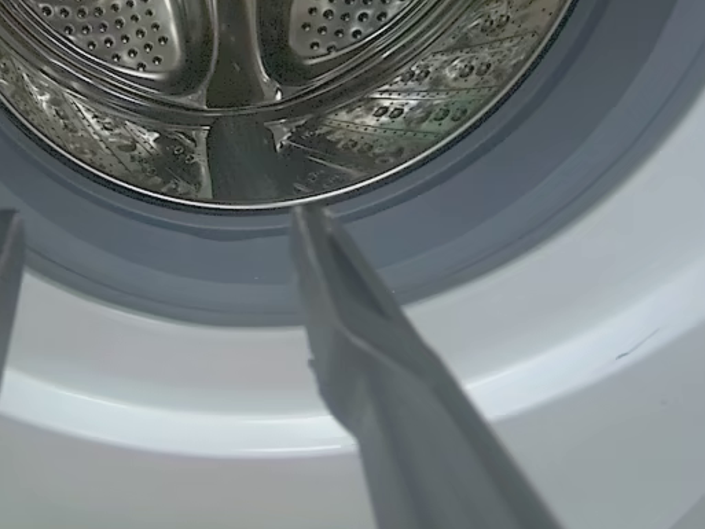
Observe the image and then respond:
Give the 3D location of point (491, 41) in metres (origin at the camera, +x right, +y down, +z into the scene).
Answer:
(0.115, -0.189, 0.605)

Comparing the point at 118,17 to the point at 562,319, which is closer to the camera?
the point at 562,319

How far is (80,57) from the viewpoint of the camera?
612 millimetres

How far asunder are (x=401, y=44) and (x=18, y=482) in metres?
0.507

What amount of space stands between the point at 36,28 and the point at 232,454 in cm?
44.8

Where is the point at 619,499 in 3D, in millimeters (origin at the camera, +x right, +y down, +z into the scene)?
(154, 139, 475)

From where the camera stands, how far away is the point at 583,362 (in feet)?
1.268

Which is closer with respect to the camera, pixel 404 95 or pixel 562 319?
pixel 562 319

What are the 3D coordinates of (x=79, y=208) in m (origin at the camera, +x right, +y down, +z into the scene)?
(-0.137, -0.027, 0.326)

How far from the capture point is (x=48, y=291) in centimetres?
31.6

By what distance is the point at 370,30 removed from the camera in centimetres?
66.9

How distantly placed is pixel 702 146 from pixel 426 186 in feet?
0.388

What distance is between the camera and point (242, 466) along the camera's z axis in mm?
395

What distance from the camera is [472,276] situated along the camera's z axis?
0.353 meters

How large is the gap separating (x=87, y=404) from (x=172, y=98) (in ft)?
1.278

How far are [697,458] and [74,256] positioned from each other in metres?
0.368

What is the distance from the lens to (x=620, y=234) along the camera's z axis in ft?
1.159

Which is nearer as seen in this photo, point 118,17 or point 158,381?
point 158,381

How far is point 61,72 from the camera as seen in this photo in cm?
61.1

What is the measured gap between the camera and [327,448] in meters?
0.396

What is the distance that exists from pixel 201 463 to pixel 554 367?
19.3 centimetres
